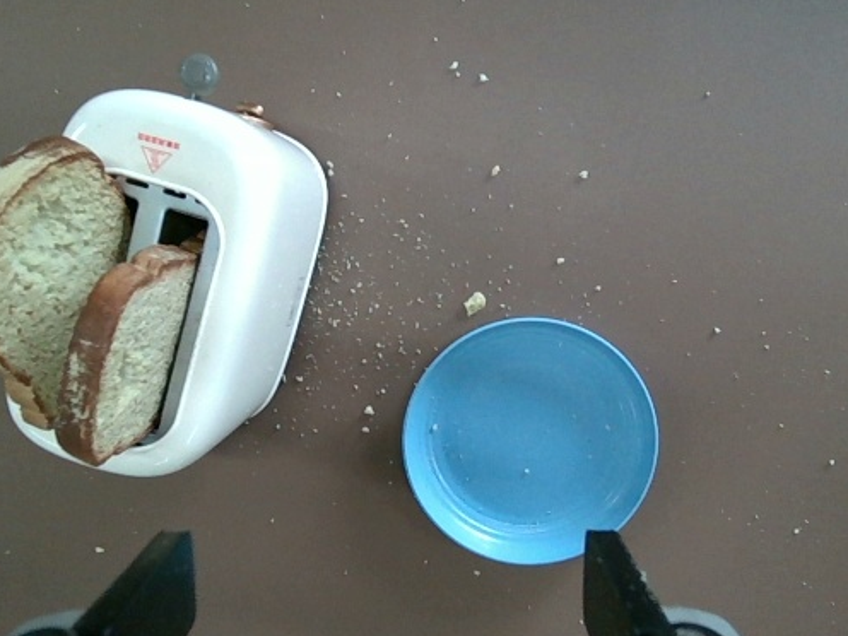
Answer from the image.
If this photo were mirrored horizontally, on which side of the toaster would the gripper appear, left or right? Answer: Left.
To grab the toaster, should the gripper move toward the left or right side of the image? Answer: Left.
